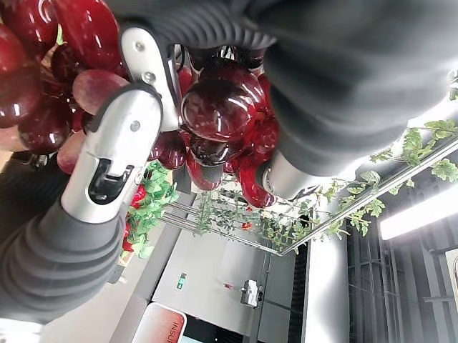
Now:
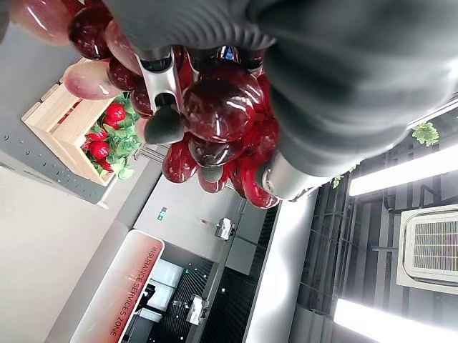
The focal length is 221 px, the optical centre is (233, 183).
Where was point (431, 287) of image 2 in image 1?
out of view
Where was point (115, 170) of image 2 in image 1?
[136, 249]
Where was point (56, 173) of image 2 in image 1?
hidden
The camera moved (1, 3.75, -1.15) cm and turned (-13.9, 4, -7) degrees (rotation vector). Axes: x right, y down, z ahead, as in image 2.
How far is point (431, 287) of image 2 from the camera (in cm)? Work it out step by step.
Match in image 1: out of view, so can't triangulate
Estimated depth ~ 147.6 cm
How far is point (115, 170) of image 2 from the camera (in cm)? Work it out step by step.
Match in image 1: (136, 249)
Lens distortion: small
Corrected for the turn = (136, 249) rotated by (13.9, -4, 7) degrees = (117, 182)
Shift in y = 182 - 170 = 12 px
Pixels from centre = 182 - 183 = -1 px
Depth = (focal length * move down - pixels from centre * move ahead) / shift = (221 * 3.75 - (-1) * (-1.15)) / 12 = (828.75 - 1.15) / 12 = 827.6 / 12 = 69.0 cm
